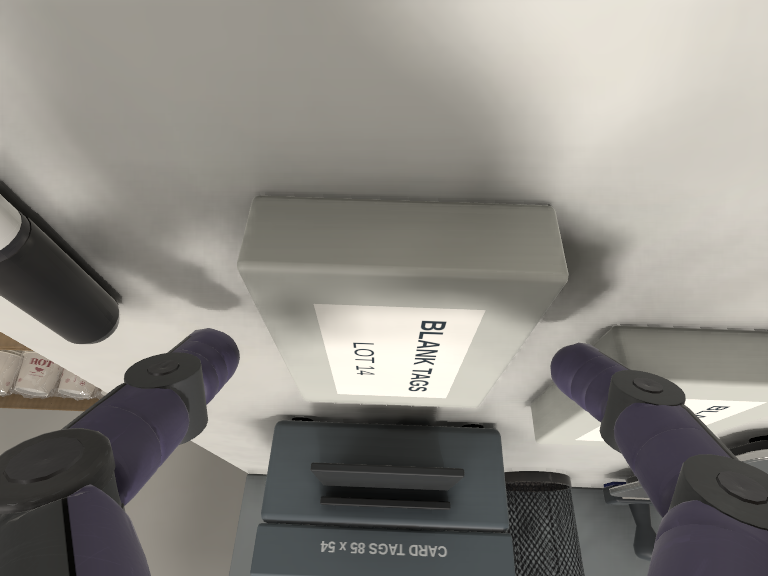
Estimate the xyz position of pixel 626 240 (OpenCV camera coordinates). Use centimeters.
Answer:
(6.2, -1.2, 11.3)

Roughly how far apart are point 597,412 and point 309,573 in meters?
0.19

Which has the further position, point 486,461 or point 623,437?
point 486,461

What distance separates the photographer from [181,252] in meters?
0.12

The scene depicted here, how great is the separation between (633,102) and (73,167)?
114 mm

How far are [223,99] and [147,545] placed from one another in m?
0.85

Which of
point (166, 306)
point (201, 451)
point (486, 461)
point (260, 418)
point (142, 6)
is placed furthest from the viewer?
point (201, 451)

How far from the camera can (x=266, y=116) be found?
8.4 cm

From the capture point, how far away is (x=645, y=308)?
0.14 metres

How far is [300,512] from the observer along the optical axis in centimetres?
24.6

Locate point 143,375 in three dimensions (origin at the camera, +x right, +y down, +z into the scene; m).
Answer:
(-0.057, 0.021, 0.106)

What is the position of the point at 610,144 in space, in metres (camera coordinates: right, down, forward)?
(0.044, -0.028, 0.087)

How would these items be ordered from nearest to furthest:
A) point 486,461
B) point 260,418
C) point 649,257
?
1. point 649,257
2. point 486,461
3. point 260,418

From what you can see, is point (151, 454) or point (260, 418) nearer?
point (151, 454)

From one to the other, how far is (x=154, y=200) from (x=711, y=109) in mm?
117

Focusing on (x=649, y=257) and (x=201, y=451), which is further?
(x=201, y=451)

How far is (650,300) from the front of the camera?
138mm

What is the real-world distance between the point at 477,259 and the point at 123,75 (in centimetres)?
7.4

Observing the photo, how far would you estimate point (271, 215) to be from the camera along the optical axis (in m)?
0.10

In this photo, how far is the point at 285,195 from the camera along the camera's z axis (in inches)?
4.04

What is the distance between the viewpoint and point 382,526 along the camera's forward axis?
24.5 centimetres

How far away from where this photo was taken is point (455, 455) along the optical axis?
26.2 cm

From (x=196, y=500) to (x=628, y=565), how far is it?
0.64 meters
